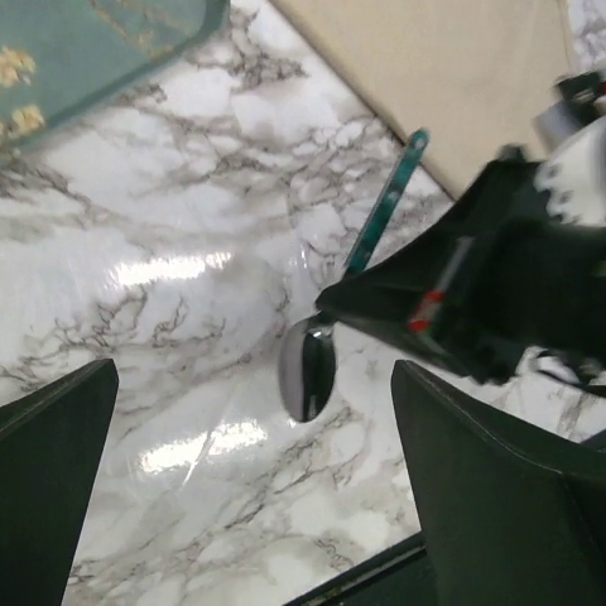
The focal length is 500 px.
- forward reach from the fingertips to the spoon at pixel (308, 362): 7.0 cm.
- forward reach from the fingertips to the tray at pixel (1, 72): 19.1 cm.
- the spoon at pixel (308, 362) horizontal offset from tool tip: 2.6 cm right.
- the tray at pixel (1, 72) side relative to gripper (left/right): Left.
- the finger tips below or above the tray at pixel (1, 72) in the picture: Below.
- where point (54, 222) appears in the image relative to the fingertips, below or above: Above.
